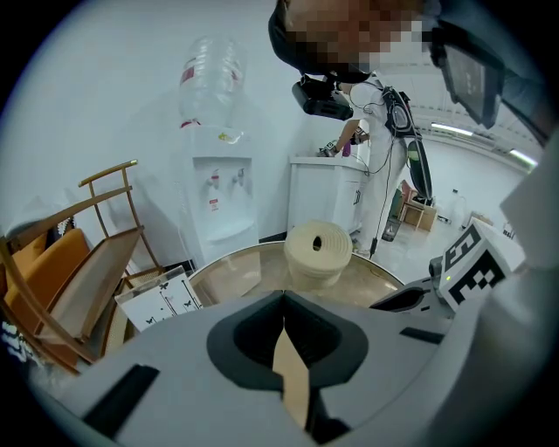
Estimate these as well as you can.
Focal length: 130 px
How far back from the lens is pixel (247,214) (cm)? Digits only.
59.5
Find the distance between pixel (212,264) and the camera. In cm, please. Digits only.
34.5
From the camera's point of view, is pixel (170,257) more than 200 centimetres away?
no
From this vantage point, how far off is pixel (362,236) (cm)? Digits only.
108.2
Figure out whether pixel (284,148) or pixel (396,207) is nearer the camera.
pixel (284,148)
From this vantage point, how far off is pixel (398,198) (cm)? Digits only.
206.5
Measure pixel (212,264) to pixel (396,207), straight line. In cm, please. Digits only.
306.6
